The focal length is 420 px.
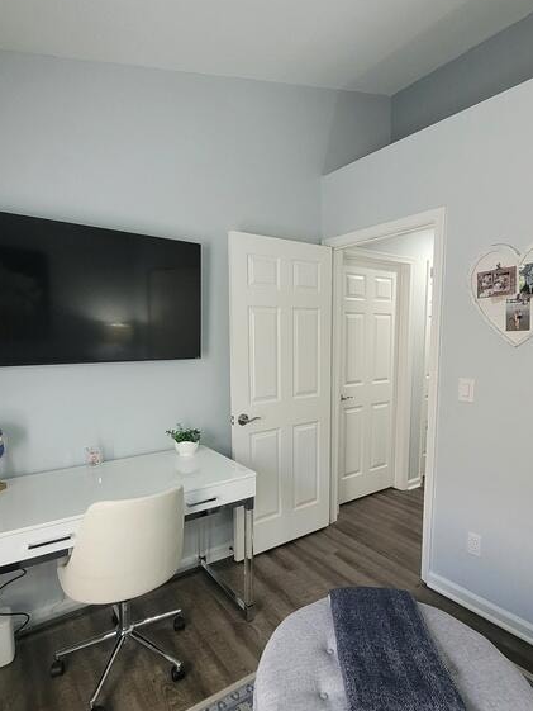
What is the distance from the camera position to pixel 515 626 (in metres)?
1.94

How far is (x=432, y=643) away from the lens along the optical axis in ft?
4.00

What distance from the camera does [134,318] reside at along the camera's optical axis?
2.27 m

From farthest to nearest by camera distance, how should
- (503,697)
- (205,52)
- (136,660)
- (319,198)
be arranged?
(319,198), (205,52), (136,660), (503,697)

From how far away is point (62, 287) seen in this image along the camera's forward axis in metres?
2.05

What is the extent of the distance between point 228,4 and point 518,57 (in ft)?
5.79

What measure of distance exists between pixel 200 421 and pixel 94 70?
1.92 m

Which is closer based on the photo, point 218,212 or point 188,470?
point 188,470

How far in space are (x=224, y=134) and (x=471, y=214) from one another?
1508mm

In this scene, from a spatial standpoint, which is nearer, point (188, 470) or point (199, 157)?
point (188, 470)

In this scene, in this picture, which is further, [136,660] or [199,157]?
[199,157]

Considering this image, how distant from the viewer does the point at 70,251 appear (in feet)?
6.78

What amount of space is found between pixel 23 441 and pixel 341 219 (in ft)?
7.65

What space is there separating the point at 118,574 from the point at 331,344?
6.57 ft

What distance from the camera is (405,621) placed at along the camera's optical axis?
1.29 m

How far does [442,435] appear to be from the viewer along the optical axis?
228cm

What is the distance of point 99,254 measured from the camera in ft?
7.05

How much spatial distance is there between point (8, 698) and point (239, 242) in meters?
2.43

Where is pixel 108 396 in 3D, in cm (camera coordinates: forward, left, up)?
(227, 86, -23)

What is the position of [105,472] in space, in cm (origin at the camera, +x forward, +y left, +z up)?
(207, 81, -59)

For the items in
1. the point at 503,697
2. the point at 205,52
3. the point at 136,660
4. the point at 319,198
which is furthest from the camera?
the point at 319,198

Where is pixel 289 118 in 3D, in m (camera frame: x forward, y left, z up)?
(2.89, -0.15, 1.54)

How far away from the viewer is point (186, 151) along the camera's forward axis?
2514 mm
